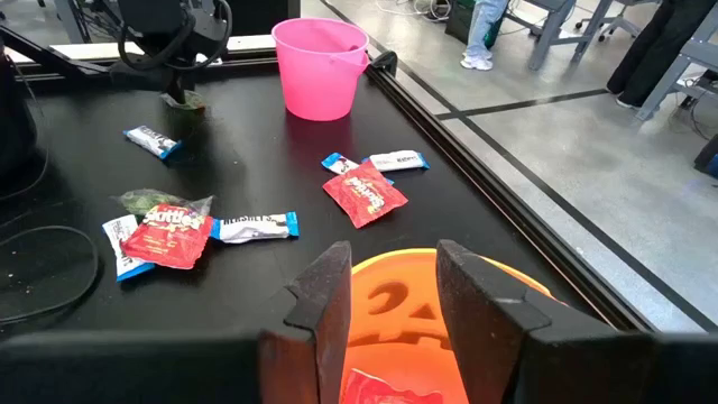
Vertical end effector aim correction toward the orange cup located at <392, 297> (wrist cam)	down
the red packet located at <386, 386> depth along approach from the fingertips	12.3cm
the orange cup located at <392, 297> depth (from camera)	25.3cm
